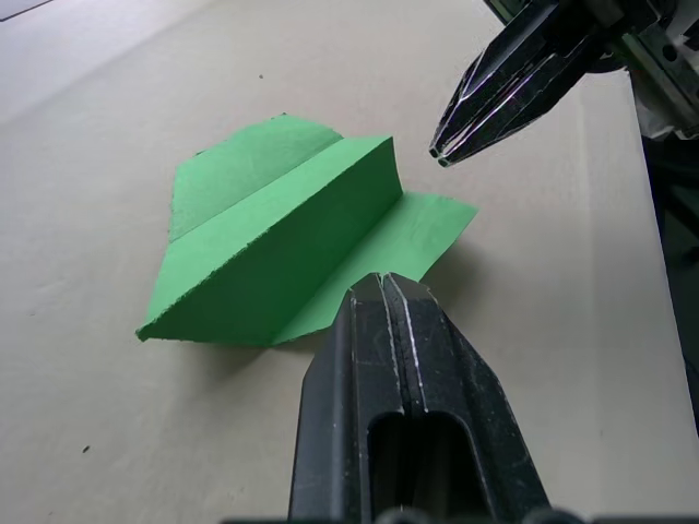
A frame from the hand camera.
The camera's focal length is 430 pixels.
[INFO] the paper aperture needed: 10 centimeters.
